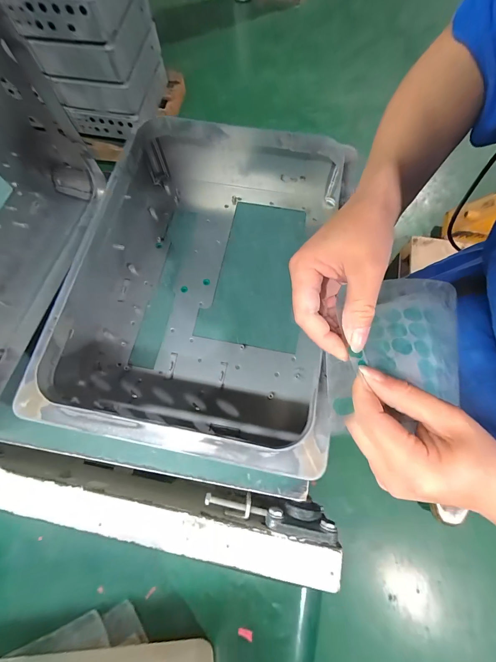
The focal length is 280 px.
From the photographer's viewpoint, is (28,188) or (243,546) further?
(28,188)

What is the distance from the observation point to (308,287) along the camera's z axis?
0.193 meters

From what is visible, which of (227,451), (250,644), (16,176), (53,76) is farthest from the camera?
(53,76)

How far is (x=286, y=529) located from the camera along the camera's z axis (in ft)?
1.158

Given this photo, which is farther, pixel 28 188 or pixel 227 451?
pixel 28 188

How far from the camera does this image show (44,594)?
0.344 meters

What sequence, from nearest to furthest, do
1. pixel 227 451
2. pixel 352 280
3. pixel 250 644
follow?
pixel 352 280, pixel 227 451, pixel 250 644

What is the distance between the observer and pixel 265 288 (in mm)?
478

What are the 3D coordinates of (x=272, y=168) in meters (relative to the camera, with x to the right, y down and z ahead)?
(0.042, -0.285, 0.491)

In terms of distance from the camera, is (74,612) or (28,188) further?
(28,188)

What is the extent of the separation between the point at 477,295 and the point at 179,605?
19.81 inches

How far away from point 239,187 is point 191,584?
2.012ft

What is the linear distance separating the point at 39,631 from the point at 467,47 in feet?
2.355

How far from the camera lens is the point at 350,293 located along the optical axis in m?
0.185

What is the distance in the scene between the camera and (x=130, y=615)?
0.335m

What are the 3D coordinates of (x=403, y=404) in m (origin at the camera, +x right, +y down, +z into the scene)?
(0.095, 0.045, 0.171)

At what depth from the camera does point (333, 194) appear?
1.657ft

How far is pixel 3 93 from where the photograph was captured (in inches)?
15.48

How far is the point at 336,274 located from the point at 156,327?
0.331 m

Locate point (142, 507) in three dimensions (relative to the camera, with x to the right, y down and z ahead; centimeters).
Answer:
(-13.7, 22.9, 36.3)

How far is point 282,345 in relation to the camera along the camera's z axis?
0.436m

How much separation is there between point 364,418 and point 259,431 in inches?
9.99

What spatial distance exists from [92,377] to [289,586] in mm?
381
